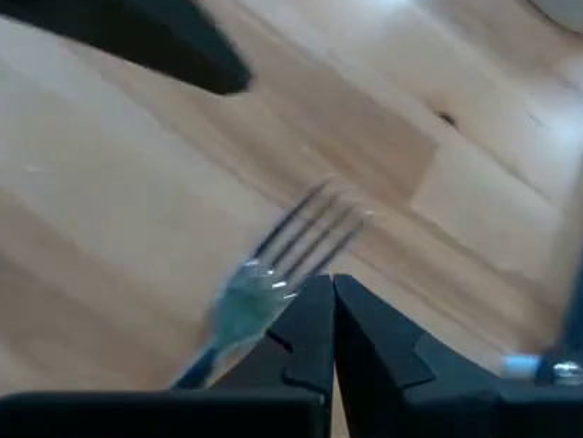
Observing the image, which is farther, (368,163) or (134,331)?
(368,163)

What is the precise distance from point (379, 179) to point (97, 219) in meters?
0.108

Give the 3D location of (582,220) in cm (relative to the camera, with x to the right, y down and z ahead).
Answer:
(14.0, 0.1, 22.4)

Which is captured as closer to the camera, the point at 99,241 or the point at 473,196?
the point at 99,241

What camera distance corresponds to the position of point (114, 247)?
0.502 ft

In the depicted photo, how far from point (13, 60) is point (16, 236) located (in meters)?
0.060

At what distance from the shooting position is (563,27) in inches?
9.76

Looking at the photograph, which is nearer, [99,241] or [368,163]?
[99,241]

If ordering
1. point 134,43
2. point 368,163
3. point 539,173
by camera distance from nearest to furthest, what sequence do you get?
point 134,43
point 368,163
point 539,173

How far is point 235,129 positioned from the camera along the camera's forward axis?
0.176 m

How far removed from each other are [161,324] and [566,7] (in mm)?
248

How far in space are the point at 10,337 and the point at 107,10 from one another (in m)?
0.108

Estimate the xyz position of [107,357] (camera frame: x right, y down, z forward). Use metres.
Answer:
(-0.057, 0.043, 0.146)

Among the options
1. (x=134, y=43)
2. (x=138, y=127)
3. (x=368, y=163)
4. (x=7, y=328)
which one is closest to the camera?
(x=134, y=43)

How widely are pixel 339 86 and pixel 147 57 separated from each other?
0.389ft

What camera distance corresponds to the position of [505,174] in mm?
214

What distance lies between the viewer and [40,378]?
0.138 metres

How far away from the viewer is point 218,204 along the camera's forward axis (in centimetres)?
16.7

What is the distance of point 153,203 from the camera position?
16.0 cm

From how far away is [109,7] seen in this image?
76mm

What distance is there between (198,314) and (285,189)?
5.6 centimetres

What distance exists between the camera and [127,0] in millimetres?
76

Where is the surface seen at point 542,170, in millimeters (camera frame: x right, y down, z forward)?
(120, -23, 222)
